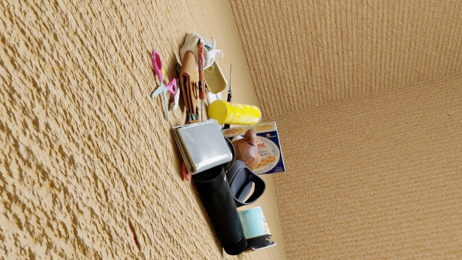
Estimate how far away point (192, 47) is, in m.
1.002
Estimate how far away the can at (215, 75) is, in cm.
118.3
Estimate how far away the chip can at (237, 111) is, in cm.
119.8
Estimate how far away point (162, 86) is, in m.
0.721
